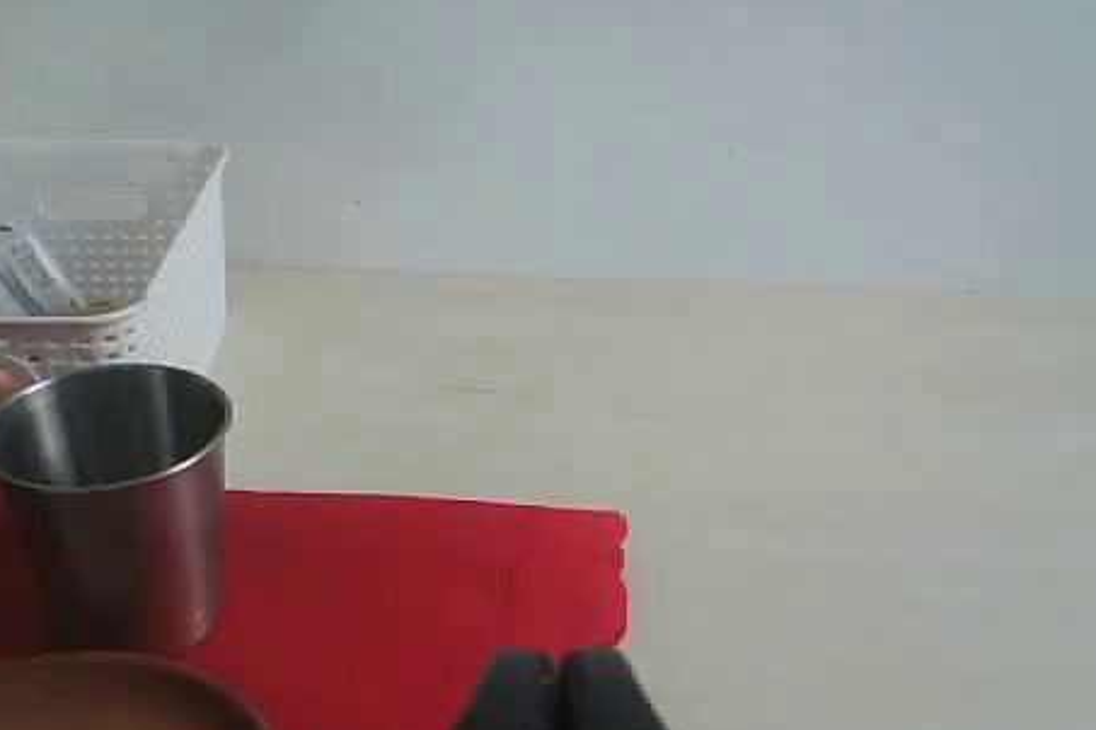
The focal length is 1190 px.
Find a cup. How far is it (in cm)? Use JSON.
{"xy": [105, 458], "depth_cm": 41.6}
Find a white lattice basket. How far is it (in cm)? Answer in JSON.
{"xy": [127, 211], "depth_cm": 62.9}
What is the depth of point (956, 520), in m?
0.496
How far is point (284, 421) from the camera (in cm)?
54.9
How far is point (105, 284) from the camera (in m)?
0.644
